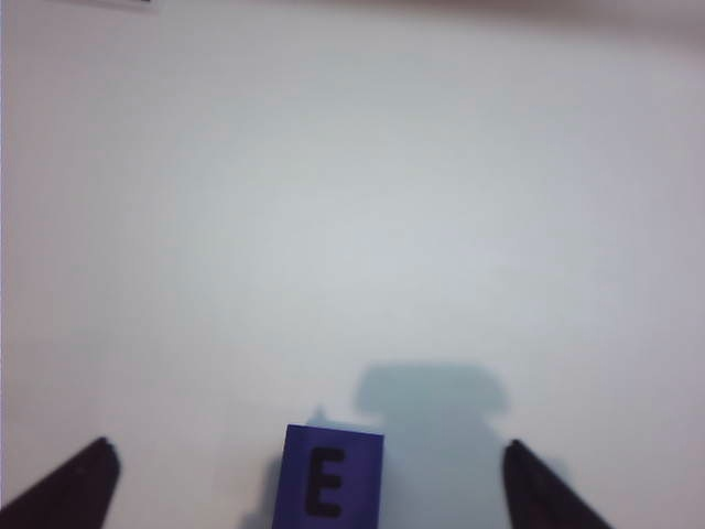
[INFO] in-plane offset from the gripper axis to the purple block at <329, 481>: left: 0.008 m; down: 0.145 m
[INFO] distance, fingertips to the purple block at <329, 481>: 0.174 m
